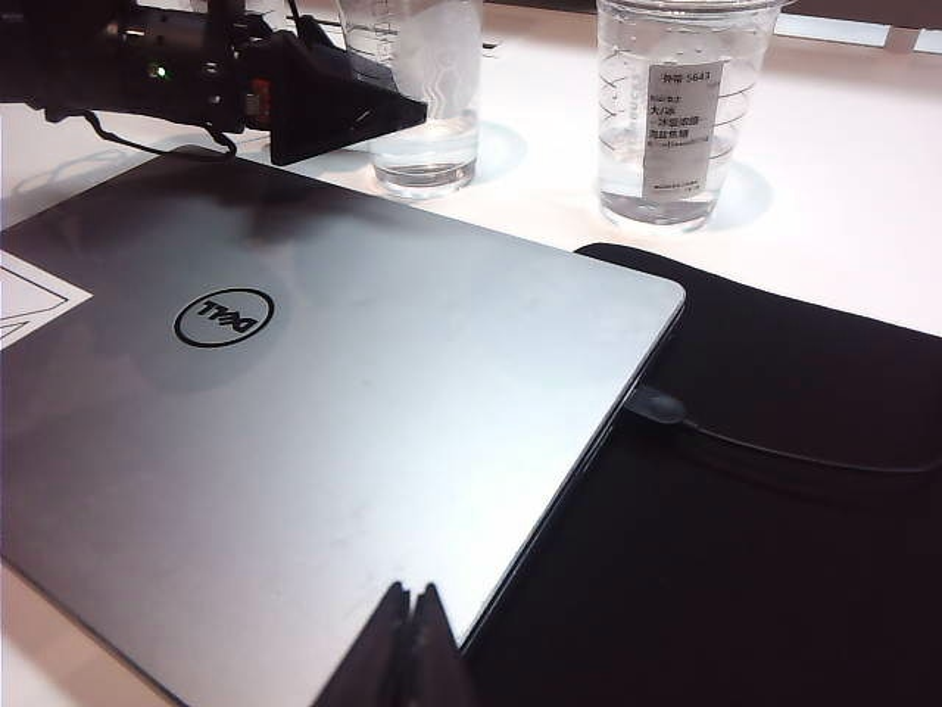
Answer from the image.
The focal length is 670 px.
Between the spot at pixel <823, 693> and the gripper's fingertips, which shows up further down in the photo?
the spot at pixel <823, 693>
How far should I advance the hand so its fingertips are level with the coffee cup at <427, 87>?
approx. 31.5 cm
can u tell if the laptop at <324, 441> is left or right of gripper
left
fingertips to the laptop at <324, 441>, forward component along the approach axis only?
approx. 11.5 cm
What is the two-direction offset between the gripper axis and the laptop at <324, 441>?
4.6 cm to the left, then 6.3 cm down
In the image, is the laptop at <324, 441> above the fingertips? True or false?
true
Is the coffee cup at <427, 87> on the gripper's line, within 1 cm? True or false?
false
